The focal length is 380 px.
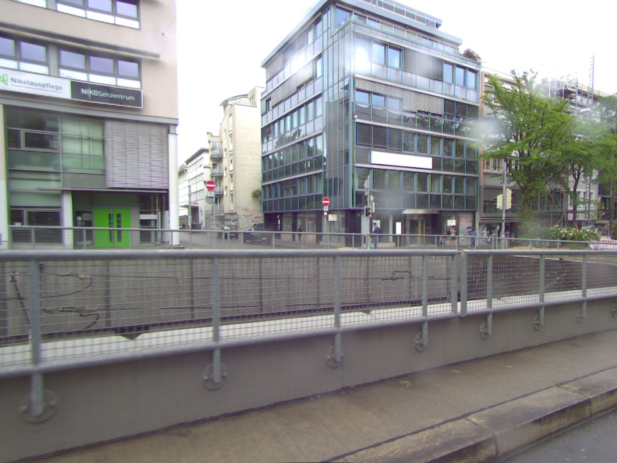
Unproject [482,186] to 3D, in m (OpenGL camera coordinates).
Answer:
(16.43, 4.04, -35.33)

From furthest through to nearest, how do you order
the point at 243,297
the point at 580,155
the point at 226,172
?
the point at 226,172
the point at 580,155
the point at 243,297

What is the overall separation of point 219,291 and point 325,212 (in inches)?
664

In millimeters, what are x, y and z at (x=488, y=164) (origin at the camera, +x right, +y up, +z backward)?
(17398, 6192, -36174)

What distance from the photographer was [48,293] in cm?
890

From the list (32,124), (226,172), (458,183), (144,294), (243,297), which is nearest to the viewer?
(144,294)

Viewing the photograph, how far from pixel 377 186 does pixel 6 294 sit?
79.0ft

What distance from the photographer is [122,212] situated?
21.9 metres

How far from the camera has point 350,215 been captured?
28458 mm

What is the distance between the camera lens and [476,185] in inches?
1390

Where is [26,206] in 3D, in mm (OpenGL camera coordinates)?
(-13520, 1124, -18665)

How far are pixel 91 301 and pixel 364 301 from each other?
8.23 meters

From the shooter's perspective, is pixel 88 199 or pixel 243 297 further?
pixel 88 199

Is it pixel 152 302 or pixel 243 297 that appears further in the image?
pixel 243 297

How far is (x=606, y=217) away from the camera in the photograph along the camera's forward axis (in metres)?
39.6

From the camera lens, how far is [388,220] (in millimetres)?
30742

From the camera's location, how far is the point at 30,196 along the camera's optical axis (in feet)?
61.6

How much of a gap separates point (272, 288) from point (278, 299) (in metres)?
0.44

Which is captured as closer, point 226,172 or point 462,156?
point 462,156

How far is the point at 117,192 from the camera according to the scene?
2179cm

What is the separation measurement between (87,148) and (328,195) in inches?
576

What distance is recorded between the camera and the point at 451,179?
3311 centimetres

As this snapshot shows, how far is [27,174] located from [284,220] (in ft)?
79.2
